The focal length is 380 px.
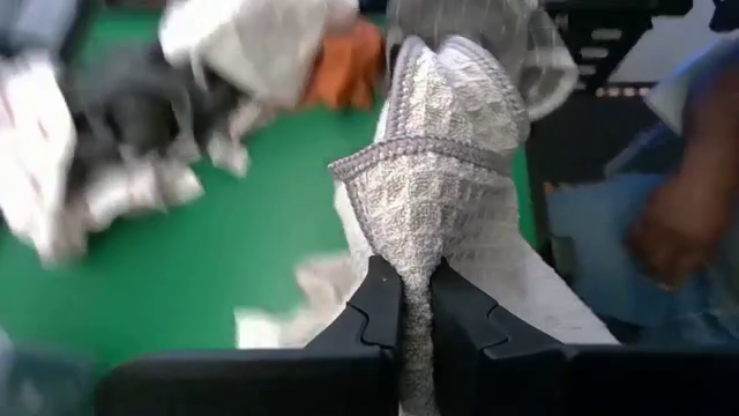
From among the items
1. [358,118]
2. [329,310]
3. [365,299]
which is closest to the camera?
[365,299]

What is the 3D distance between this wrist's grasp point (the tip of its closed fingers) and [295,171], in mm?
434

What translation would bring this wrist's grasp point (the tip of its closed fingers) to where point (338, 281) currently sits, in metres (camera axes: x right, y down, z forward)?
(-0.051, 0.064, 0.336)

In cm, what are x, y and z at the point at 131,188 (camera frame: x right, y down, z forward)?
(-30.4, -2.9, 46.6)

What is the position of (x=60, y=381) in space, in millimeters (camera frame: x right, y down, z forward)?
(-332, 181, 393)

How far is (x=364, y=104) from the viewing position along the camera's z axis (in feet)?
1.781

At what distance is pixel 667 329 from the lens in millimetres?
593

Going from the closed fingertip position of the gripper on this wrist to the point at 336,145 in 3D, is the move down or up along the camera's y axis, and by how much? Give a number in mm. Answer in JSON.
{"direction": "up", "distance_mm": 114}

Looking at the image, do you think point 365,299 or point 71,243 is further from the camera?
point 71,243

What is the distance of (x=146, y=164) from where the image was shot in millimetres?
494

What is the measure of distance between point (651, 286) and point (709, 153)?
21.6cm

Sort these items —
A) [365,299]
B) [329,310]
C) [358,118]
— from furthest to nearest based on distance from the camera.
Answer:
[358,118]
[329,310]
[365,299]

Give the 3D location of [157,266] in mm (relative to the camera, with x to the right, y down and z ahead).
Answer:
(-279, 70, 480)

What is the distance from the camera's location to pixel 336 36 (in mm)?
544

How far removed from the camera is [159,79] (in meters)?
0.469

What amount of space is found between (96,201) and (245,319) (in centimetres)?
24.1

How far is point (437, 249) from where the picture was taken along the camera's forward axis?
95mm

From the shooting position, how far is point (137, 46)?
1.707 feet

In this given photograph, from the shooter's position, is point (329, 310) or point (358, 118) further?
point (358, 118)

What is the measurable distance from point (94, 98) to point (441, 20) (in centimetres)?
48.6

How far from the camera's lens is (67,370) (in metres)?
0.400

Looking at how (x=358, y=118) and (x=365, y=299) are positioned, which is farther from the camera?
(x=358, y=118)

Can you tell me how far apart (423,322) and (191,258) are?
0.468 m

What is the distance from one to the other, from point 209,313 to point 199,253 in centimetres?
8.0

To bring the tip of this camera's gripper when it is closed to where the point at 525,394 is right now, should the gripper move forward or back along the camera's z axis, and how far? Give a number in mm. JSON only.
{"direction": "back", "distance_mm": 66}

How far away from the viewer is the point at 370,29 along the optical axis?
1.804ft

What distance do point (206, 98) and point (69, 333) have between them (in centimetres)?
34.2
